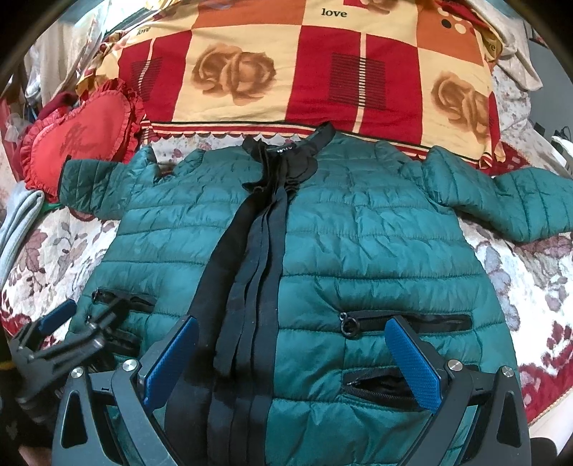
**Question:** Next, the distance between point [268, 418] and the black placket at [258, 258]. (Unit: centimetres)
**Answer:** Close to 12.4cm.

**Question:** Is point [293, 271] out past 10cm from the camera?
**Answer:** yes

**Question:** Give the depth of the teal quilted puffer jacket at [358, 244] relative to the camera. (Unit: centimetres)
**Answer:** Estimated at 18.4cm.

**Question:** How far does point [268, 418] lie from the point of view of this shot? (Unit: centimetres)
**Answer:** About 10.5cm from the camera.

